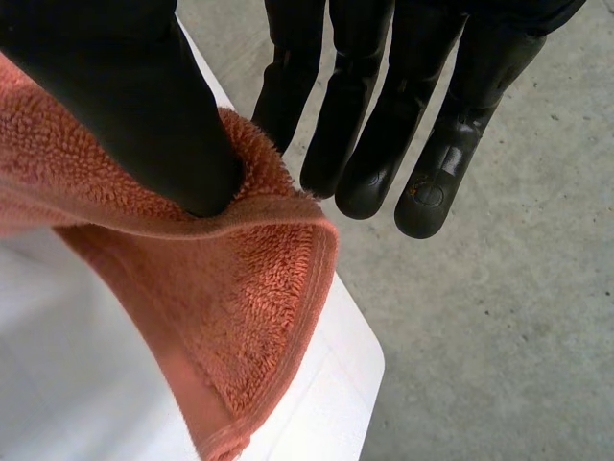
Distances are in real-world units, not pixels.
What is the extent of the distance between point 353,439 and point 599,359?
17.32 inches

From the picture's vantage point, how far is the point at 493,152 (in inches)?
23.83

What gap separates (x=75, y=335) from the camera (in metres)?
0.29

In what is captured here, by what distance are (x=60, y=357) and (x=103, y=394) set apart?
43 mm

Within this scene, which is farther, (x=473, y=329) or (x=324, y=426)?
(x=473, y=329)

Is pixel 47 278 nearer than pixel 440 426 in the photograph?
Yes

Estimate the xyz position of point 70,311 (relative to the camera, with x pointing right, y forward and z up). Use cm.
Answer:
(-18.7, 30.1, -6.8)

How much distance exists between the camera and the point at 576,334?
62.3 cm

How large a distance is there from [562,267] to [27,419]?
70.5 centimetres

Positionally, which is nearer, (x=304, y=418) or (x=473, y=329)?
(x=304, y=418)

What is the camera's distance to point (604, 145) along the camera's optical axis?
0.55 meters

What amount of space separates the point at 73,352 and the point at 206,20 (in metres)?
0.67

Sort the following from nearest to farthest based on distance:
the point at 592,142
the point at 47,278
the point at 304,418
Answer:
the point at 47,278
the point at 304,418
the point at 592,142

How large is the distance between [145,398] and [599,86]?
691 millimetres

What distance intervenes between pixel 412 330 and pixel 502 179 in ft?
1.05

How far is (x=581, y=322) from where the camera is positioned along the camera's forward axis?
2.019 ft

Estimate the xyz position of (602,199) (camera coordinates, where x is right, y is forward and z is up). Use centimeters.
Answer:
(45.3, 56.6, 4.2)

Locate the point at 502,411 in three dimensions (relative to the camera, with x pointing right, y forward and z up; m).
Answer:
(0.371, 0.700, -0.344)

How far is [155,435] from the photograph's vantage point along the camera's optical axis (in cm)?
30.6

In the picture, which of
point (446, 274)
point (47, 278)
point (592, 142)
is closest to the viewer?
point (47, 278)

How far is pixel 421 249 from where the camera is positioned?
683 millimetres

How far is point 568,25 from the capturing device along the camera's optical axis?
533 mm

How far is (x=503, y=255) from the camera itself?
25.04 inches
